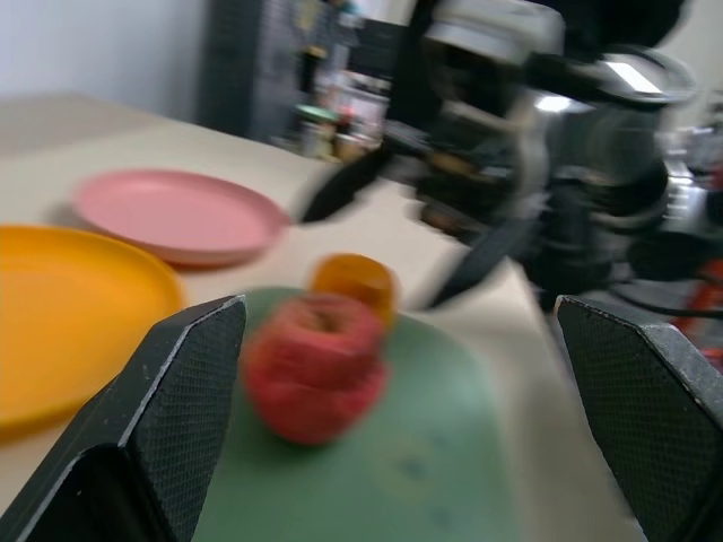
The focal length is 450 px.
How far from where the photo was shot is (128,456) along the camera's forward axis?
0.182ft

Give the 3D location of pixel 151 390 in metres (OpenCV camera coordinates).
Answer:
(-0.029, 0.016, 0.062)

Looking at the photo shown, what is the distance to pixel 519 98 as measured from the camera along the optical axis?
0.669 feet

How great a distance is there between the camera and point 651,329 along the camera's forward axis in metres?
0.07

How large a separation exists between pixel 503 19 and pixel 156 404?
204mm

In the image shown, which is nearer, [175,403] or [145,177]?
[175,403]

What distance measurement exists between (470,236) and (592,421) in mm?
169

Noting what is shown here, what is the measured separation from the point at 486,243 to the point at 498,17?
0.324 feet

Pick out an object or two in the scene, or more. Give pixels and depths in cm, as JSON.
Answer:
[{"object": "orange-yellow fruit", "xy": [353, 285], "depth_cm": 30.4}]

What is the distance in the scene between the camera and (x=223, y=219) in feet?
1.55

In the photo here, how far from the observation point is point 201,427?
7.5cm

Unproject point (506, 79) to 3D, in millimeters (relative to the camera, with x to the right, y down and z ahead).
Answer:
(65, -87, 198)

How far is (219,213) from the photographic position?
0.48 meters

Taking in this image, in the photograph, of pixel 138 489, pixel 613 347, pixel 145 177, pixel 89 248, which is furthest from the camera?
pixel 145 177

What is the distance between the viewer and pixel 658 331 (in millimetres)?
72

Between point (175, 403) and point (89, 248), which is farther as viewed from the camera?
point (89, 248)

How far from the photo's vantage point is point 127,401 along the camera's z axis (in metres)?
0.06
